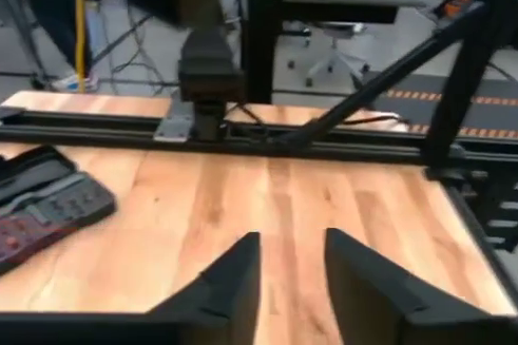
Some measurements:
[request] Left or right: which way must the jaws travel to line up with the dark flat case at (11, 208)?
[reply] Left.
[request] How far forward along the approach axis does the dark flat case sit relative to the gripper's fingertips in m?
[reply] 0.263 metres.
